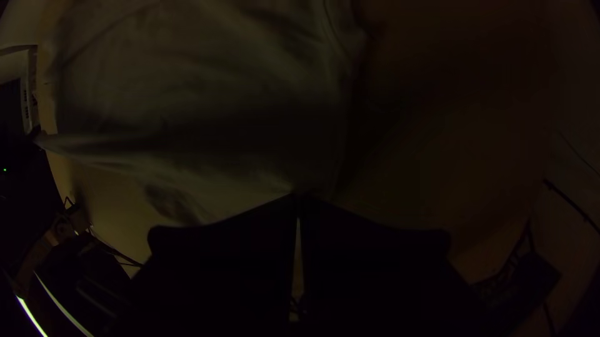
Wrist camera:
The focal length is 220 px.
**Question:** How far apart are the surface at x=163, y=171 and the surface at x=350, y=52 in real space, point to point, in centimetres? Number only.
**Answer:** 20.2

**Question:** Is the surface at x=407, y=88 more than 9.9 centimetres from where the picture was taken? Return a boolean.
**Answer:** true

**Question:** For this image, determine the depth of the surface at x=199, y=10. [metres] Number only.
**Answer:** 0.151

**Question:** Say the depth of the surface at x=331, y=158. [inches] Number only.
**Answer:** 6.7

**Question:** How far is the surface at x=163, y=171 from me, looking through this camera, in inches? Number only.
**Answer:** 7.2

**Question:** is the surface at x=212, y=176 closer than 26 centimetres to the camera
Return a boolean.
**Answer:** true

